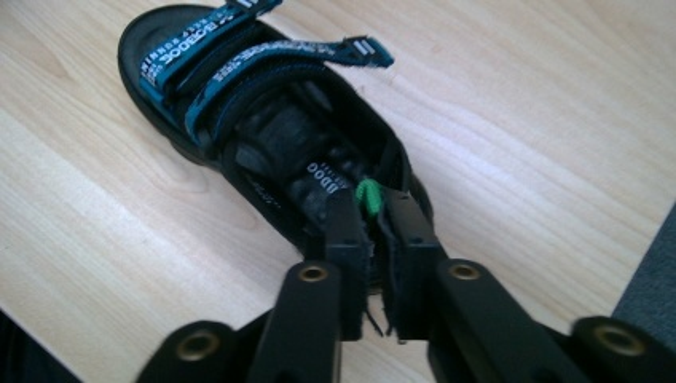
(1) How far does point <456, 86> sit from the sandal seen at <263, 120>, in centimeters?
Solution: 12 cm
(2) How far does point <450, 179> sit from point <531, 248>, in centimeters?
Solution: 6 cm
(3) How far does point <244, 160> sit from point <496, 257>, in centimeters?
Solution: 14 cm
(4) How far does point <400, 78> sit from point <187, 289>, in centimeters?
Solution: 17 cm
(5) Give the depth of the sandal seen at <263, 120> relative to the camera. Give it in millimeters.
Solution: 160 mm
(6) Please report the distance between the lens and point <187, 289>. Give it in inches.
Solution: 7 in
